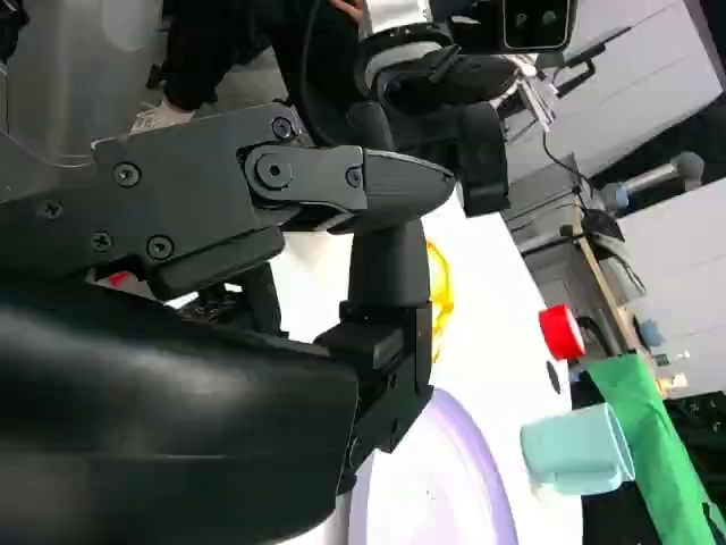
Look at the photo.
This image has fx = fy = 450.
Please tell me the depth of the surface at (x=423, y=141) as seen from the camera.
~8 in.
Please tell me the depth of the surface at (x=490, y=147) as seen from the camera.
~8 in.
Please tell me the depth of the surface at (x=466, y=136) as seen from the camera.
~8 in.
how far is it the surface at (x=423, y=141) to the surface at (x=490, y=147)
~1 in.
